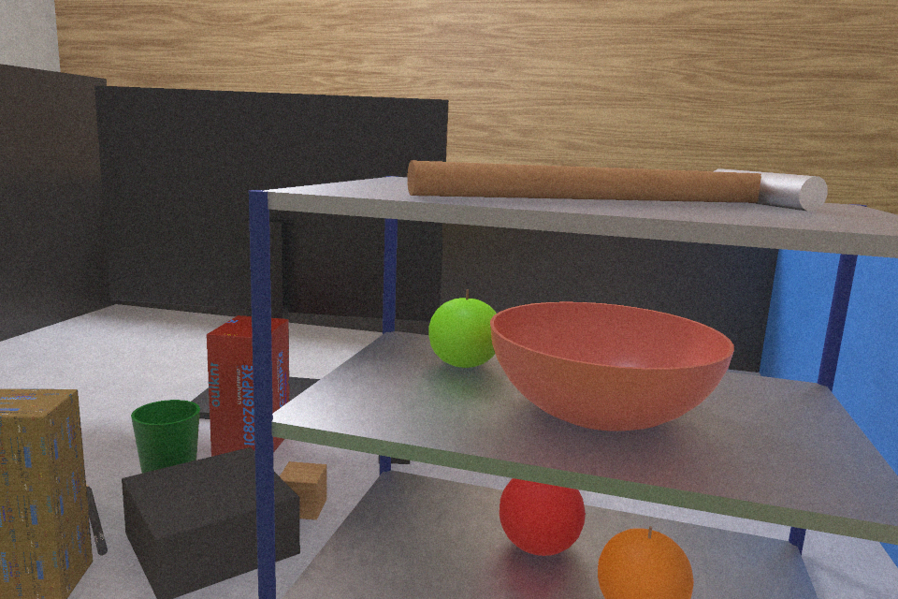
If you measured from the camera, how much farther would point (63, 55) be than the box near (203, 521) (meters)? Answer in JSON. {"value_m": 2.72}
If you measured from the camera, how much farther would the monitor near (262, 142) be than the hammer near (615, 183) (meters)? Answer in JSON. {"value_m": 0.42}
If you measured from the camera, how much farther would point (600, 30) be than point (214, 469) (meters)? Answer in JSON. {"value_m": 1.99}
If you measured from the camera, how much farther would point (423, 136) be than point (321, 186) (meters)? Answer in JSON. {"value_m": 0.37}
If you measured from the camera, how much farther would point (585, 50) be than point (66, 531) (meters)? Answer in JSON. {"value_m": 2.13}
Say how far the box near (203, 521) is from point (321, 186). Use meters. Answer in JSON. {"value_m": 0.31}
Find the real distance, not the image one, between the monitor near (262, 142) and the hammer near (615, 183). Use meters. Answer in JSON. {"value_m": 0.59}
